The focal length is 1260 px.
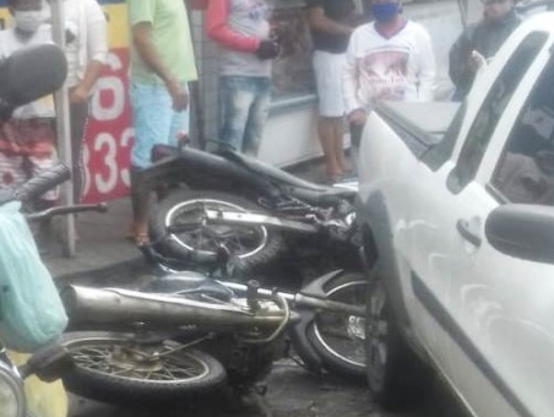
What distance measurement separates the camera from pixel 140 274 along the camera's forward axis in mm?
7767

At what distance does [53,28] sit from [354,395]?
277 cm

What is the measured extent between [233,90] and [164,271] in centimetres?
378

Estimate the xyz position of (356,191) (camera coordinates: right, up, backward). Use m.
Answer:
(0.42, 0.09, -6.63)

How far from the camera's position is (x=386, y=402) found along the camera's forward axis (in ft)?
17.9

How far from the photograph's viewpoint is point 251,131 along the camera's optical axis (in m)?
9.41

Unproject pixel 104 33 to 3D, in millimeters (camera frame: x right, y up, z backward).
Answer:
(-1075, 1091, -7839)

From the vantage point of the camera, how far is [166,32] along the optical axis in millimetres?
7916

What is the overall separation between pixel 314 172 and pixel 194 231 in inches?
181

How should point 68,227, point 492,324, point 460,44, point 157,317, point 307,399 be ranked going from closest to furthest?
point 492,324
point 157,317
point 307,399
point 68,227
point 460,44

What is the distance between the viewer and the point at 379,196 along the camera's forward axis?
5520 mm

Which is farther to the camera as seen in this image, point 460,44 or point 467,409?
point 460,44

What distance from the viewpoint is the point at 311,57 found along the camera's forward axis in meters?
11.0

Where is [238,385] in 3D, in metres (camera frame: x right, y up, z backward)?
(-0.16, -0.75, -5.31)

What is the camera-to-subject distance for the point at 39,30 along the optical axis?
24.3 ft

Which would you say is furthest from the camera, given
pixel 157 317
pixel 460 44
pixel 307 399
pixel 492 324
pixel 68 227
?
pixel 460 44

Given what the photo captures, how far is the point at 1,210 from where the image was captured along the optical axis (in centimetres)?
281

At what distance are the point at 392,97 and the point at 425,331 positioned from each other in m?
3.80

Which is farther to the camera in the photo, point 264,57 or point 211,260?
point 264,57

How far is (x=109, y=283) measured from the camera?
749cm

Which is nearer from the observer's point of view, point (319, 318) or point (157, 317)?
point (157, 317)

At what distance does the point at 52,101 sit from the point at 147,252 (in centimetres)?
212

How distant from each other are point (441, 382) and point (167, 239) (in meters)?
1.70
